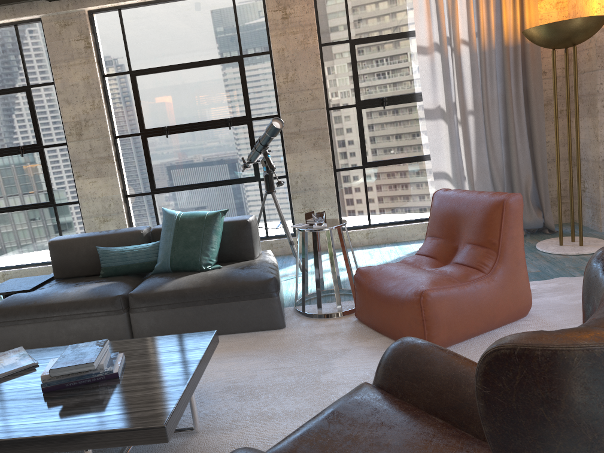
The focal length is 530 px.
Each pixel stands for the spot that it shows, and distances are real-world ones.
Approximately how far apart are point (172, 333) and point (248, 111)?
2.67 meters

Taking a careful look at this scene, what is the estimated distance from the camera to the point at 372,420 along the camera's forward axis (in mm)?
1550

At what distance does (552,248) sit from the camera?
4.51 metres

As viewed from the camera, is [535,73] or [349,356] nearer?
[349,356]

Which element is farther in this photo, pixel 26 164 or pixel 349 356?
pixel 26 164

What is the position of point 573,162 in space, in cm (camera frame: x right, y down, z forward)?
(269, -64, 528)

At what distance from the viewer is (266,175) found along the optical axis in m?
4.82

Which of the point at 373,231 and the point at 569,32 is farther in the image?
the point at 373,231

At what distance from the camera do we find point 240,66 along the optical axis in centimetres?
533

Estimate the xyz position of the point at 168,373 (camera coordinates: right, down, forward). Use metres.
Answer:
(-0.59, 0.64, 2.33)

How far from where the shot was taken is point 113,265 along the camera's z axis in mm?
3929

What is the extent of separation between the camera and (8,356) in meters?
2.71

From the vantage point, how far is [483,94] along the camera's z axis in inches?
197

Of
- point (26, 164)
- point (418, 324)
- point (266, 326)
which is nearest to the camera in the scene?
point (418, 324)

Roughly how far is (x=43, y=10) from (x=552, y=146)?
5191 millimetres

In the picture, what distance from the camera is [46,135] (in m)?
5.57

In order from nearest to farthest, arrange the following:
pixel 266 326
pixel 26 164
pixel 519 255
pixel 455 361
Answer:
pixel 455 361, pixel 519 255, pixel 266 326, pixel 26 164

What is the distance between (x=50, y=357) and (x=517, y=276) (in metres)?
2.59

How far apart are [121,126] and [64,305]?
8.19 ft

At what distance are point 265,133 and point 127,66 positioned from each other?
5.96 feet

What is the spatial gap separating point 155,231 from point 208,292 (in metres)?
0.87

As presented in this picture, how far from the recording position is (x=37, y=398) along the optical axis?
225 centimetres

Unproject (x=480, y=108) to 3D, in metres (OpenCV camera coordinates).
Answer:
(1.69, -1.12, 5.03)
